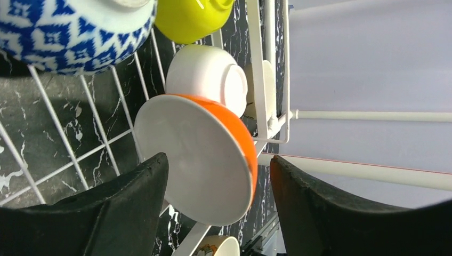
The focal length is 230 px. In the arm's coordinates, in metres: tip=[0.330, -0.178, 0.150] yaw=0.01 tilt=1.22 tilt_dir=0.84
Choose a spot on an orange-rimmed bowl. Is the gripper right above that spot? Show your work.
Orange-rimmed bowl: at (187, 127)
Going straight down, the gripper lands at: (218, 157)
Offset right in the picture ≈ 0.007 m, ignoring height (the point only appears left of the landing spot because of the viewpoint)
Offset up in the picture ≈ 0.018 m
Picture right, in the arm's axes = (cos(yaw), sin(yaw)) = (cos(0.01), sin(0.01)) = (1.000, 0.010)
Picture up, in the arm's axes = (-sin(yaw), cos(yaw)) = (-0.010, 1.000)
Move = offset right × picture right + offset up × picture up = 0.007 × (1.000, 0.010) + 0.018 × (-0.010, 1.000) = (0.007, 0.018) m
Goal = tip + move = (0.330, -0.178) + (0.007, 0.018) = (0.337, -0.160) m
Distance to move = √(0.007² + 0.018²) = 0.019 m
Lined up (within 0.02 m)? 0.019 < 0.02, so yes
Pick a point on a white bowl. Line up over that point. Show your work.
White bowl: at (206, 74)
Going straight down, the gripper lands at: (218, 157)
Offset right in the picture ≈ 0.062 m, ignoring height (the point only appears left of the landing spot because of the viewpoint)
Offset up in the picture ≈ 0.061 m
Picture right, in the arm's axes = (cos(yaw), sin(yaw)) = (cos(0.01), sin(0.01)) = (1.000, 0.010)
Picture up, in the arm's axes = (-sin(yaw), cos(yaw)) = (-0.010, 1.000)
Move = offset right × picture right + offset up × picture up = 0.062 × (1.000, 0.010) + 0.061 × (-0.010, 1.000) = (0.061, 0.062) m
Goal = tip + move = (0.330, -0.178) + (0.061, 0.062) = (0.391, -0.116) m
Distance to move = √(0.061² + 0.062²) = 0.087 m
Already lined up (within 0.02 m)? 0.087 ≥ 0.02, so no
